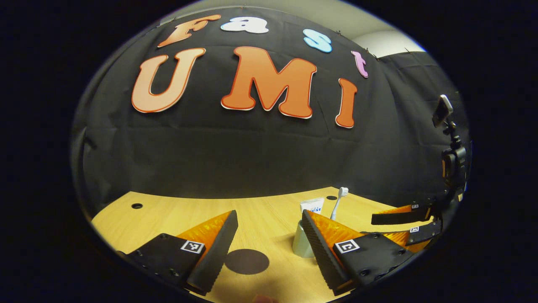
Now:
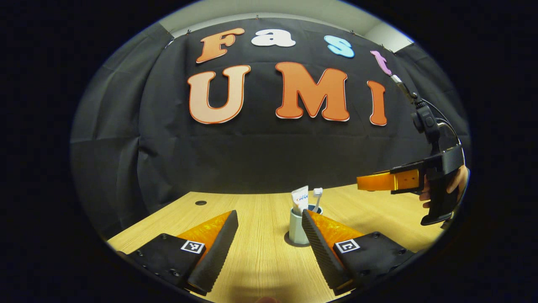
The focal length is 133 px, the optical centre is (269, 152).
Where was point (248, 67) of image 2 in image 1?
[203, 50]
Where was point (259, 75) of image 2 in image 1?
[213, 59]
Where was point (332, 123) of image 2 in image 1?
[291, 120]
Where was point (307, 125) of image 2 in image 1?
[259, 120]
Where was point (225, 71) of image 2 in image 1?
[178, 54]
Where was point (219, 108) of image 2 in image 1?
[159, 95]
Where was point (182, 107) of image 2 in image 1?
[128, 94]
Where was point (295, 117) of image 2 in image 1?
[244, 109]
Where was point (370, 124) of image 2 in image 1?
[334, 125]
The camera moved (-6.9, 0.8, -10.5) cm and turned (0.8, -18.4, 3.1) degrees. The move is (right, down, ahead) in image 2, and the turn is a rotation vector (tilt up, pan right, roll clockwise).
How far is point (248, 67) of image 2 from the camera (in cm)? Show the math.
Same point in image 1: (203, 50)
Lens distortion: too large to triangulate
Depth ≈ 50.9 cm
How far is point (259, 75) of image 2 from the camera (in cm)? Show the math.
Same point in image 1: (213, 59)
Lens distortion: too large to triangulate
Depth ≈ 52.0 cm
